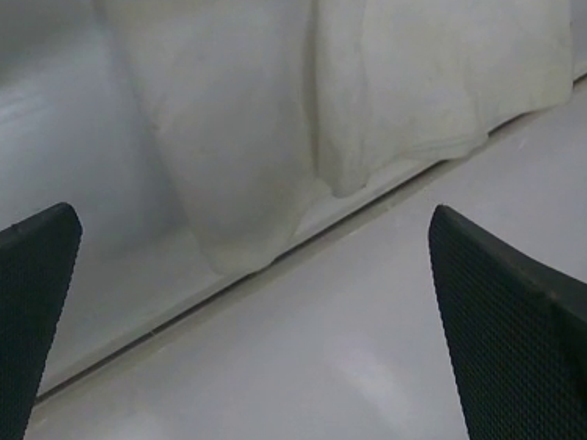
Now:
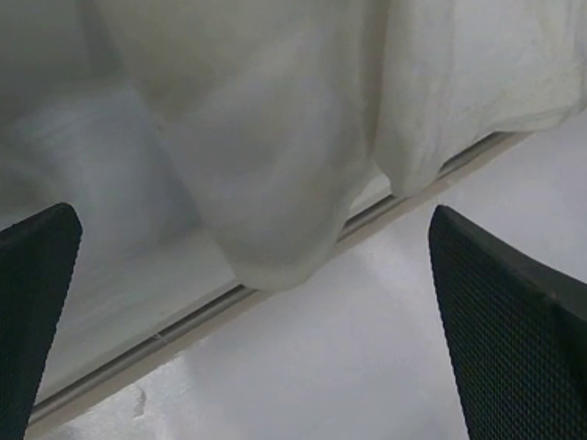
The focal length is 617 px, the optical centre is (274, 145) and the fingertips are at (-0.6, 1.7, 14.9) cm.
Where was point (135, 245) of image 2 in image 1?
[129, 239]
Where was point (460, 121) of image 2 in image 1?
[381, 138]
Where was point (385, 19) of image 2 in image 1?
[316, 55]
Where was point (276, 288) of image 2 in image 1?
[246, 276]
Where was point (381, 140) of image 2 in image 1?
[322, 155]
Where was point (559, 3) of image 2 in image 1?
[446, 51]
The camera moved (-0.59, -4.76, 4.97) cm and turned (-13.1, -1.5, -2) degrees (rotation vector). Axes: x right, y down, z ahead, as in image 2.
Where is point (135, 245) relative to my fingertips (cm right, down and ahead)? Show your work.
In image 1: (129, 239)
Lens distortion: small
Without the rotation = (129, 239) rotated by (13.1, 1.5, 2) degrees = (146, 92)
Shift in y = 92 - 245 = -153 px
Pixels from centre = 92 - 145 = -53 px
Depth = (focal length * move down - pixels from centre * move ahead) / shift = (617 * (-4.76) - (-53) * 4.97) / (-153) = (-2936.92 - (-263.41)) / (-153) = -2673.51 / (-153) = 17.5 cm
Right of the camera = (x - centre x) * depth / focal length = (135 - 274) * 17.5 / 617 = -3.9 cm
Down from the camera = (y - centre y) * depth / focal length = (245 - 145) * 17.5 / 617 = 2.8 cm
Offset = (right, down, depth) - fingertips = (-3.9, 2.8, 17.5) - (-0.6, 1.7, 14.9) = (-3.3, 1.1, 2.6) cm
Would the fingertips close on that exact spot? no
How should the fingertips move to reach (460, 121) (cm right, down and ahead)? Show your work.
In image 1: (381, 138)
Lens distortion: small
Without the rotation = (381, 138) rotated by (13.1, 1.5, 2) degrees = (404, -2)
Shift in y = -2 - 121 = -123 px
Pixels from centre = -2 - 145 = -147 px
Depth = (focal length * move down - pixels from centre * move ahead) / shift = (617 * (-4.76) - (-147) * 4.97) / (-123) = (-2936.92 - (-730.59)) / (-123) = -2206.33 / (-123) = 17.9 cm
Right of the camera = (x - centre x) * depth / focal length = (460 - 274) * 17.9 / 617 = 5.4 cm
Down from the camera = (y - centre y) * depth / focal length = (121 - 145) * 17.9 / 617 = -0.7 cm
Offset = (right, down, depth) - fingertips = (5.4, -0.7, 17.9) - (-0.6, 1.7, 14.9) = (6.0, -2.4, 3.0) cm
Would the fingertips close on that exact spot? no
